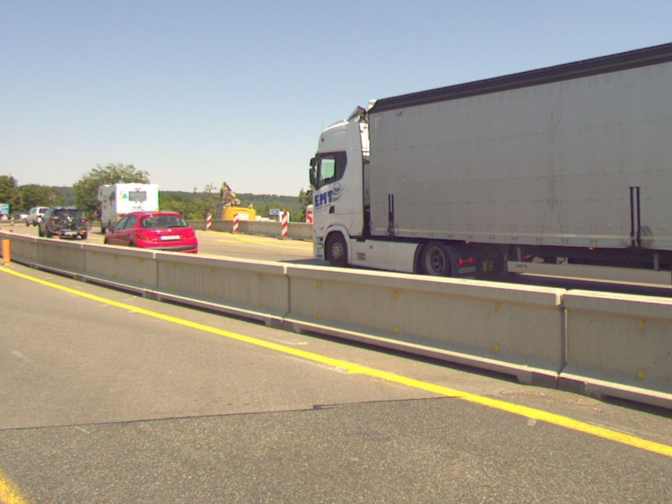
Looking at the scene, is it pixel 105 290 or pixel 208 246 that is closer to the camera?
pixel 105 290

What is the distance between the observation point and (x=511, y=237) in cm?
1130

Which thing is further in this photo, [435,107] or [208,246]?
[208,246]

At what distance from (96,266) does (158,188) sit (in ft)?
82.8

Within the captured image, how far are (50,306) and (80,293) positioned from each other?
1756 mm

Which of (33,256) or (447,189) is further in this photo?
(33,256)

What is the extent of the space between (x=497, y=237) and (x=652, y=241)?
3.07 meters

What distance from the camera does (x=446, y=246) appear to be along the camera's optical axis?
1481 centimetres

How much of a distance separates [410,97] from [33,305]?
8.02m

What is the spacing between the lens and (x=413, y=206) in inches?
528

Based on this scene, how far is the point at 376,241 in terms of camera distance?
1477 cm

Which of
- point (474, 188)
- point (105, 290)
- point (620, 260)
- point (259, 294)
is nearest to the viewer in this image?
point (259, 294)

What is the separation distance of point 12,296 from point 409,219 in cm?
774

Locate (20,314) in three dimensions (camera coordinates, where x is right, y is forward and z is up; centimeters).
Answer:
(-475, 1053, -90)

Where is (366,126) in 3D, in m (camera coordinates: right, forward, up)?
(0.75, 14.93, 2.94)

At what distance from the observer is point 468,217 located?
40.0ft

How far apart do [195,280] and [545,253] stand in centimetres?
605

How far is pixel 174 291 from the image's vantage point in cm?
1068

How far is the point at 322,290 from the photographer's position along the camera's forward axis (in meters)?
7.50

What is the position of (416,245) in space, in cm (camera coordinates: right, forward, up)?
(191, 1470, 15)

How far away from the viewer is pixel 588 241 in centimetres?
999

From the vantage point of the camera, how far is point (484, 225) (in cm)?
1182

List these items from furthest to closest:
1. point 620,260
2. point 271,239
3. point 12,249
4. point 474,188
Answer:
point 271,239 > point 12,249 > point 474,188 > point 620,260
